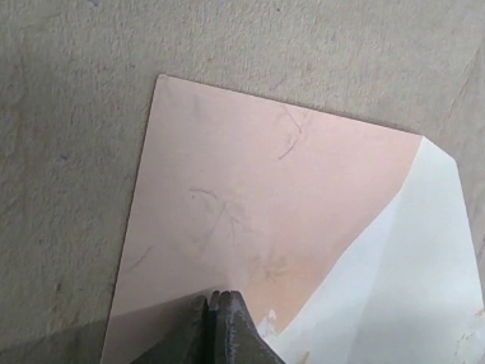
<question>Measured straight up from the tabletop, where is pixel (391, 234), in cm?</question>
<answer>Approximately 0.0 cm</answer>
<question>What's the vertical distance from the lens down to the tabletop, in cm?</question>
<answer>Approximately 10.5 cm</answer>
